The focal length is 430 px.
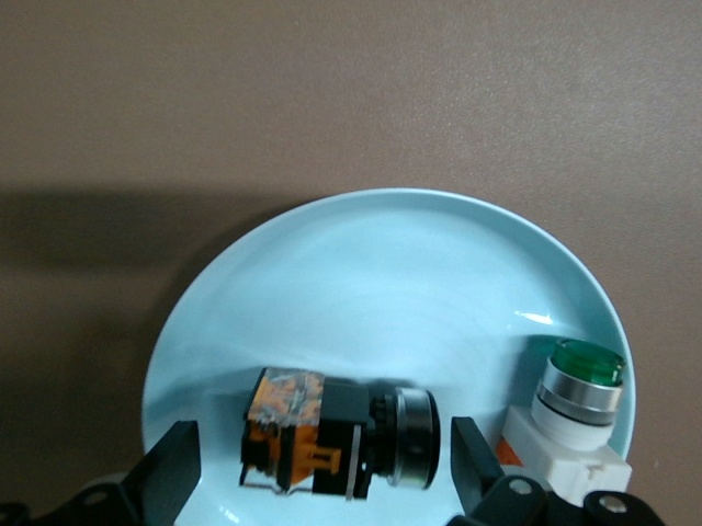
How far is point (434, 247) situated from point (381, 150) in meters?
0.040

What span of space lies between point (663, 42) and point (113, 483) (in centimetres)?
22.2

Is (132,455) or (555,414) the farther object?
(132,455)

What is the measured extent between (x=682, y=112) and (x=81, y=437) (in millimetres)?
267

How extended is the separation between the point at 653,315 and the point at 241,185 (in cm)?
17.2

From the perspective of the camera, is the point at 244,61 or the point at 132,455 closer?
the point at 244,61

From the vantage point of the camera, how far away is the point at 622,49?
149 millimetres

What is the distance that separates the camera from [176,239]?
0.157 m

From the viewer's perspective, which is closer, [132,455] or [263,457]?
[263,457]

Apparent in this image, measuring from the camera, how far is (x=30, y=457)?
0.575 ft

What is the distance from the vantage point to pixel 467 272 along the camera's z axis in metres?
0.161

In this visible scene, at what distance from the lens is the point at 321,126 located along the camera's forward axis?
150mm

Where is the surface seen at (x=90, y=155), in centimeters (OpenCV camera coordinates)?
(-9.3, -4.0, 14.9)

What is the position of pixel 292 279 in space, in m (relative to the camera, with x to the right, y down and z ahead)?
(-0.023, 0.005, 0.159)

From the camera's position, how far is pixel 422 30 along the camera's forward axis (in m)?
0.144

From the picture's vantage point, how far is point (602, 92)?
152 mm

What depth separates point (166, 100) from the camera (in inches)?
5.74
